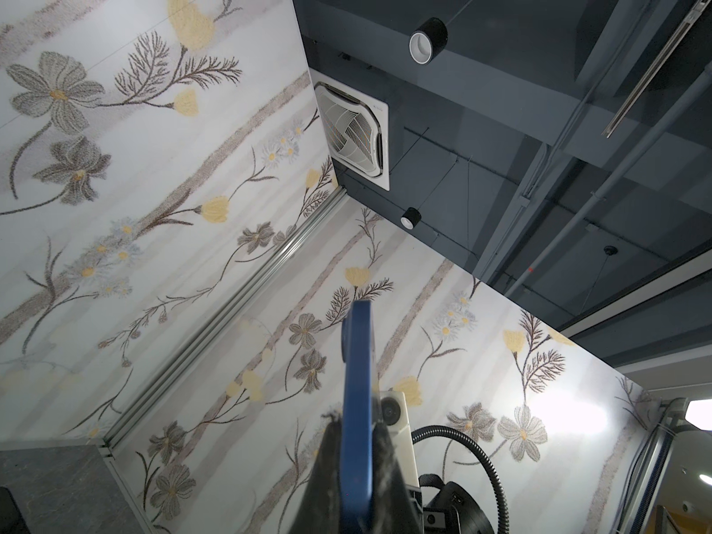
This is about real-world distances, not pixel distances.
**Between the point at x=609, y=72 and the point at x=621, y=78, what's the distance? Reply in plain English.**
Straight line: 7.1 cm.

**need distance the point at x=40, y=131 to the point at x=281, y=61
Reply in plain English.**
My estimate is 44.4 cm.

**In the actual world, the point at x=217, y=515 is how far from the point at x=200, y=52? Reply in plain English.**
I get 93.1 cm.

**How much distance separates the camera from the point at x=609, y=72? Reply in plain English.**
Looks like 168.1 cm.

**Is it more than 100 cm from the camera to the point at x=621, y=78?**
Yep.

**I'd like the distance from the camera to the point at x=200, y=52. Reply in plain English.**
I'd say 52.7 cm.

